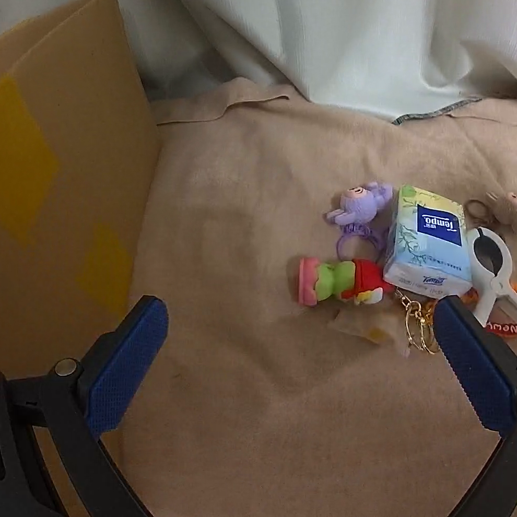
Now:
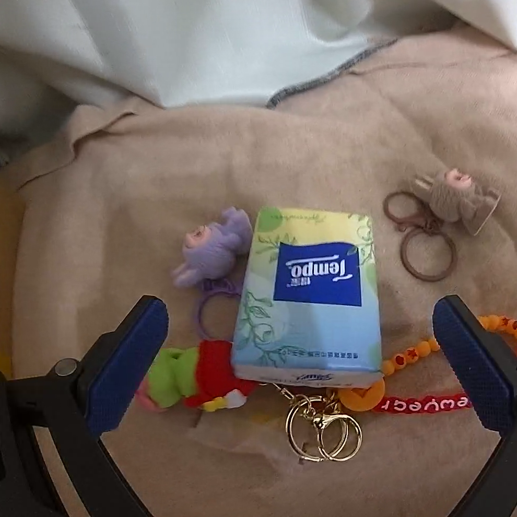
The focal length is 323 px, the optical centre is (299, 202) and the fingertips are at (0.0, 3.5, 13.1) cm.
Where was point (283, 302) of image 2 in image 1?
[422, 233]
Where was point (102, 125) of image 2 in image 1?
[261, 99]
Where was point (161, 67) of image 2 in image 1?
[316, 69]
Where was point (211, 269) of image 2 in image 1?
[364, 215]
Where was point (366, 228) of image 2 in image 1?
[462, 210]
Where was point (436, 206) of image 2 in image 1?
[497, 212]
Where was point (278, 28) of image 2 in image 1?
[401, 66]
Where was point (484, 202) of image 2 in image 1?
out of view
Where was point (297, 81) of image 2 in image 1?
[415, 111]
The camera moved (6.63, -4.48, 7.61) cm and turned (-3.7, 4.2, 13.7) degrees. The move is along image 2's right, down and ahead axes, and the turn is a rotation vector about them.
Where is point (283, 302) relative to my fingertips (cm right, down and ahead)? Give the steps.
Match in image 1: (422, 233)
Lens distortion: small
Without the rotation = (422, 233) rotated by (3.7, -4.2, -13.7) degrees = (397, 185)
Parallax in y = 185 - 302 = -117 px
Pixels from centre = 185 - 202 = -17 px
Depth = (focal length * move down - pixels from centre * move ahead) / parallax = (323 * (-4.48) - (-17) * 7.61) / (-117) = (-1447.04 - (-129.37)) / (-117) = -1317.67 / (-117) = 11.3 cm
Right of the camera = (x - centre x) * depth / focal length = (283 - 299) * 11.3 / 323 = -0.6 cm
Down from the camera = (y - centre y) * depth / focal length = (302 - 202) * 11.3 / 323 = 3.5 cm
From the fingertips = (right, down, depth) - fingertips = (-0.6, 3.5, 11.3) - (0.0, 3.5, 13.1) = (-0.6, 0.0, -1.8) cm
Between the fingers? yes
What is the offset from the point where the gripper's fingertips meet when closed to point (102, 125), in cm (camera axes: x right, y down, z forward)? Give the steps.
Match in image 1: (261, 99)
Lens distortion: too large to triangulate
Depth by eye: about 20.5 cm
Right of the camera: about -14.8 cm
Down from the camera: about -5.8 cm
From the fingertips = (right, down, depth) - fingertips = (-14.8, -5.8, 20.5) - (0.0, 3.5, 13.1) = (-14.8, -9.3, 7.4) cm
Between the fingers? no
